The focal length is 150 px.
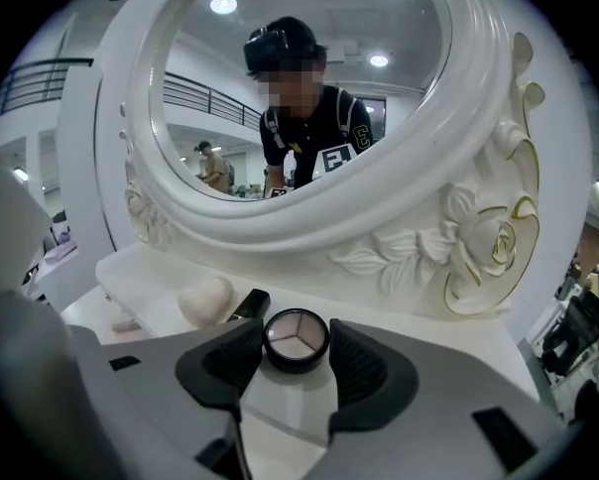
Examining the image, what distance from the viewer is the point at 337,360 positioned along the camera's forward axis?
0.078 metres

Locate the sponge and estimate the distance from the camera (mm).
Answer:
(205,300), 108 mm

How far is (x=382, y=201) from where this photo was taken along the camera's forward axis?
9.1 centimetres

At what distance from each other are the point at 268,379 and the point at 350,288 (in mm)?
107

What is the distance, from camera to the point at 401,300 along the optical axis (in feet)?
0.417

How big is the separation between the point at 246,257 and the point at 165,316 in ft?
0.372

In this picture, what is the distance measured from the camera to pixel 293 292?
0.166 meters

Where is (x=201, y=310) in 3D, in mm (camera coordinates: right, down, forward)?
(-82, 59, 104)

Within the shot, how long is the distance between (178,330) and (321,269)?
15.3 cm

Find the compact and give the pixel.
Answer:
[297,337]

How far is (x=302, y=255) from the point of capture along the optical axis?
0.467 ft

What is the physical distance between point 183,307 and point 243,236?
8.6 cm

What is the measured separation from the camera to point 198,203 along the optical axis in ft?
0.487

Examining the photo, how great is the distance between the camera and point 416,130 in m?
0.070

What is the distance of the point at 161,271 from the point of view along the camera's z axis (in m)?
0.183

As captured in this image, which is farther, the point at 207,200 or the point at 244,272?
the point at 244,272

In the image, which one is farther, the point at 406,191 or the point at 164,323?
the point at 164,323

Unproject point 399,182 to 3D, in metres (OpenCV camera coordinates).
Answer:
(0.064, -0.037, 0.084)

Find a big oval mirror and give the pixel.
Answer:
[293,100]

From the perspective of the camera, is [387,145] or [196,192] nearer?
[387,145]
